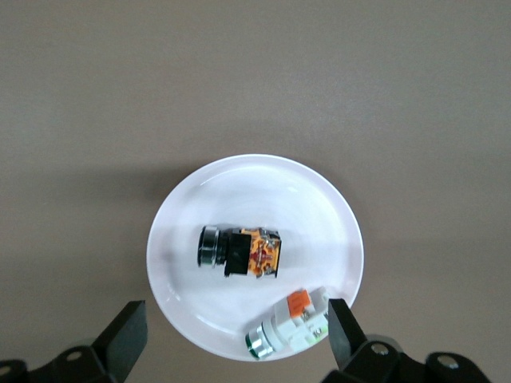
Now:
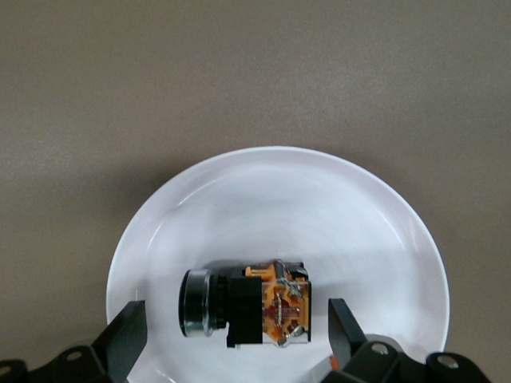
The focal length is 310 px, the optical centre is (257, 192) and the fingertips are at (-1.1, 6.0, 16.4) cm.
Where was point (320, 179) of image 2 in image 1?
[296, 180]
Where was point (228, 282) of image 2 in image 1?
[229, 236]
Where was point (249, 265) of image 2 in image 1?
[244, 228]
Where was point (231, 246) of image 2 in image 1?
[233, 215]
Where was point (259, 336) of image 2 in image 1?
[245, 270]
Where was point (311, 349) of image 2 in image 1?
[276, 288]
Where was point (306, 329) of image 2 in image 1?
[275, 269]
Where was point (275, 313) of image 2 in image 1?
[257, 258]
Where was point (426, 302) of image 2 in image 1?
[351, 265]
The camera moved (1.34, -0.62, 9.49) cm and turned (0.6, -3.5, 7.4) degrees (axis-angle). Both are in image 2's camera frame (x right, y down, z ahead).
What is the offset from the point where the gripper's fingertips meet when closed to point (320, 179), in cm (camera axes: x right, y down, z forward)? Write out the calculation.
Same point in image 1: (296, 180)
Lens distortion: small
Without the rotation = (296, 180) rotated by (-0.6, 3.5, -7.4) degrees = (314, 177)
Parallax in x = 314 - 320 = -6 px, too small to triangulate
Estimated depth ~ 16.6 cm
Right of the camera = (x - centre x) * depth / focal length = (320 - 257) * 16.6 / 310 = 3.4 cm
Down from the camera = (y - centre y) * depth / focal length = (179 - 192) * 16.6 / 310 = -0.7 cm
From the fingertips = (right, down, depth) - fingertips = (3.4, -0.7, 16.6) - (-1.1, 6.0, 16.4) = (4.5, -6.7, 0.2) cm
Between the fingers? no
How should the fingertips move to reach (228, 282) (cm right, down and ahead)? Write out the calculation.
Same point in image 1: (229, 236)
Lens distortion: small
Without the rotation = (229, 236) rotated by (-0.6, 3.5, -7.4) degrees = (254, 241)
Parallax in y = 241 - 282 = -41 px
Pixels from centre = 241 - 192 = 49 px
Depth = (focal length * move down - pixels from centre * move ahead) / parallax = (310 * (-0.62) - 49 * 9.49) / (-41) = (-192.2 - 465.01) / (-41) = -657.21 / (-41) = 16.0 cm
Right of the camera = (x - centre x) * depth / focal length = (228 - 257) * 16.0 / 310 = -1.5 cm
Down from the camera = (y - centre y) * depth / focal length = (282 - 192) * 16.0 / 310 = 4.6 cm
From the fingertips = (right, down, depth) - fingertips = (-1.5, 4.6, 16.0) - (-1.1, 6.0, 16.4) = (-0.4, -1.4, -0.4) cm
Between the fingers? maybe
